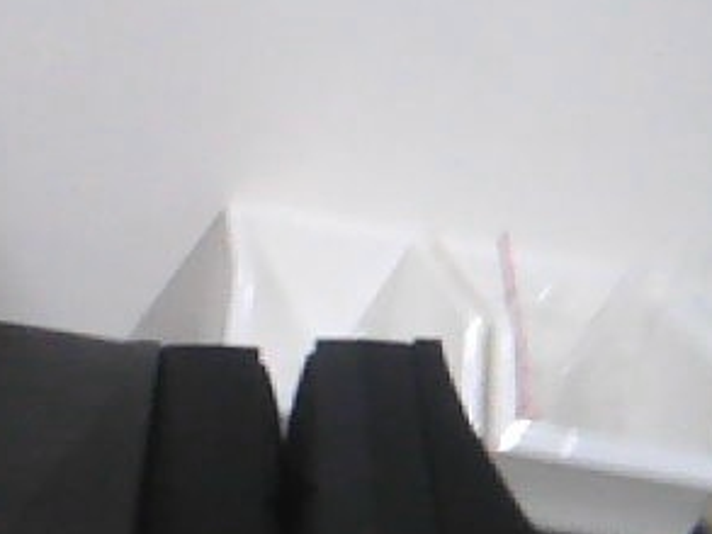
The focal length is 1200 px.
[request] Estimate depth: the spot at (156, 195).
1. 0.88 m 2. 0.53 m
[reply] 1
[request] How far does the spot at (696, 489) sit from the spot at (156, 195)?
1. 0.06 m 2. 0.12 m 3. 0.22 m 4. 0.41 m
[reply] 4
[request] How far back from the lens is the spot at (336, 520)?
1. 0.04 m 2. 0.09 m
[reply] 2
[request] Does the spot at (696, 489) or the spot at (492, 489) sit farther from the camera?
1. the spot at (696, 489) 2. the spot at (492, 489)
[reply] 1
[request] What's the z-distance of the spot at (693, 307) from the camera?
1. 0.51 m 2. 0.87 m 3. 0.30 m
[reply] 2
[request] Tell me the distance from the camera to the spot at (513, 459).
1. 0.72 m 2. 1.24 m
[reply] 1
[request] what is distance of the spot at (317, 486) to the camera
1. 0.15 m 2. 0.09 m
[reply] 2
